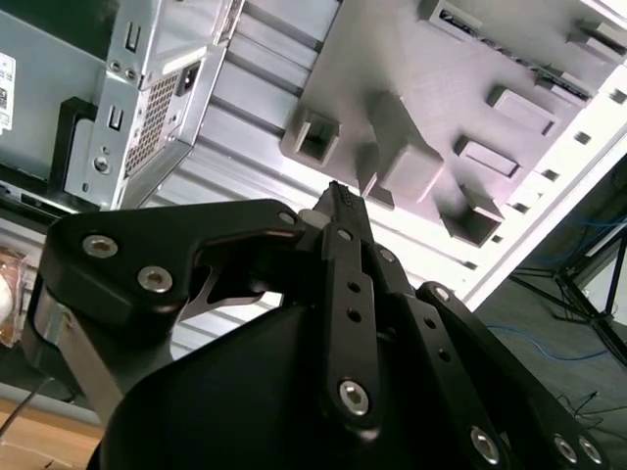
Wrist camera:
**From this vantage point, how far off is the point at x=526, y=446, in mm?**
82 millimeters

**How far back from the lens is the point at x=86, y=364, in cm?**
7.3 centimeters

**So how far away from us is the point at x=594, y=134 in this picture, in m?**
0.339 meters

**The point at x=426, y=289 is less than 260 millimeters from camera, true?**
yep

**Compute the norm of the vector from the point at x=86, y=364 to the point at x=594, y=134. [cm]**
41.0 centimeters

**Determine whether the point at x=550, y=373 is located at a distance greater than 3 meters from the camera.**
nope

